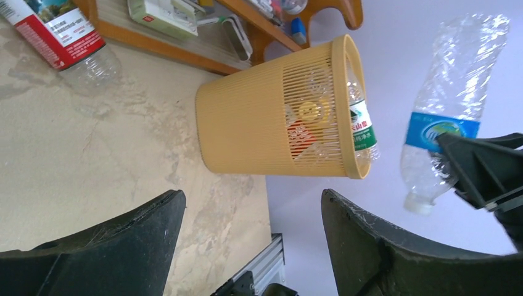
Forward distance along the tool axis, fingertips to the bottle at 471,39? 18.9 cm
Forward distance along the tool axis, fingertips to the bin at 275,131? 23.8 cm
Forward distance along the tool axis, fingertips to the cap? 7.7 cm
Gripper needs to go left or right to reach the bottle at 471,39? right
